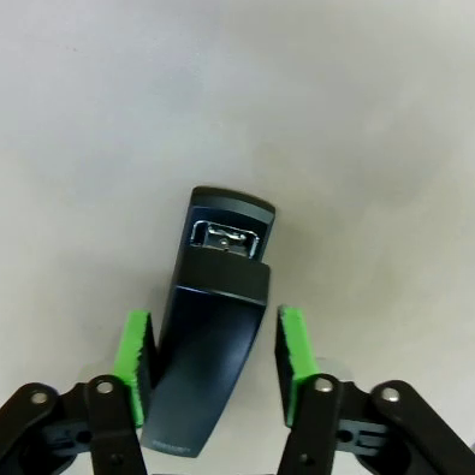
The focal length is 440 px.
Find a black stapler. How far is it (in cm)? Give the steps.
Location: (213, 297)
Edge pixels: (166, 311), (255, 338)
Size in pixels = √((255 − 166)² + (338 − 311)²) = 93 px
Real size ≈ 2.7 cm
Distance = focal length × real size ÷ size in pixels = 440 × 2.7 ÷ 93 = 12.8 cm
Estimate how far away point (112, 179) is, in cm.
17.1
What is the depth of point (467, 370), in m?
0.185
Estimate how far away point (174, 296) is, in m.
0.120
